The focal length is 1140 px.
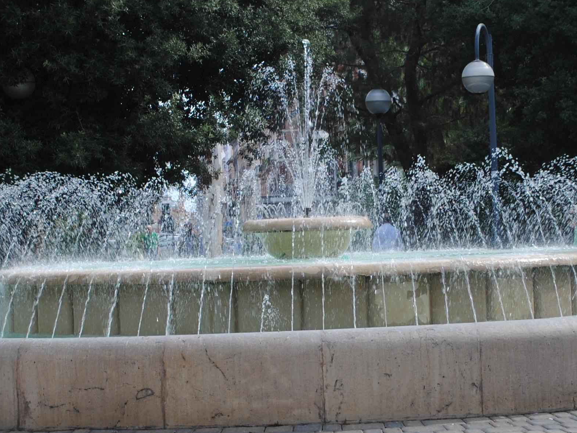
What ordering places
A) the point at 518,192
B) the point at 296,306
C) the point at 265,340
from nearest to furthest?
the point at 265,340 → the point at 296,306 → the point at 518,192

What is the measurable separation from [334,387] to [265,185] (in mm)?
35080

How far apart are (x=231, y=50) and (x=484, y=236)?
6.85 metres

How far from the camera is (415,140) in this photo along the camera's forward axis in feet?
110

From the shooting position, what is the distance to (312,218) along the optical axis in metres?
11.8

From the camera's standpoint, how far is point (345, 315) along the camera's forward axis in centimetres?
971

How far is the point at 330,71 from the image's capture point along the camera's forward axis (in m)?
31.3

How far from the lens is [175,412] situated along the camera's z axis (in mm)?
8114

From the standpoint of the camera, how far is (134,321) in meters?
10.1

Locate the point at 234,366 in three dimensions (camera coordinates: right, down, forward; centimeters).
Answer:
(-38, 105, 803)

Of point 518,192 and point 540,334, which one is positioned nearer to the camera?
point 540,334

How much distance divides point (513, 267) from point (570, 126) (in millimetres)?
15233

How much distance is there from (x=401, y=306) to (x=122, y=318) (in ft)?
8.15

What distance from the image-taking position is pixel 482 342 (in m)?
8.08

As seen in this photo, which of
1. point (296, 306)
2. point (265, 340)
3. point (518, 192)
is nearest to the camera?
point (265, 340)

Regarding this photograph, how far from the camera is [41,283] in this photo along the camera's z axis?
10.7 m

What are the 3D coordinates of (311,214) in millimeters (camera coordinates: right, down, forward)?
(314, -23, 15012)

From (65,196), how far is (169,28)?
3.51m

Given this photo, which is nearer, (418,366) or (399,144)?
(418,366)

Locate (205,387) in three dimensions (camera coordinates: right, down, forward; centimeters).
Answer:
(-58, 121, 807)

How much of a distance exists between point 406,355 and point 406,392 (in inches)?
10.4

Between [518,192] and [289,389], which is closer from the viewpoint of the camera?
[289,389]

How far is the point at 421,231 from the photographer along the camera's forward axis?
3021cm
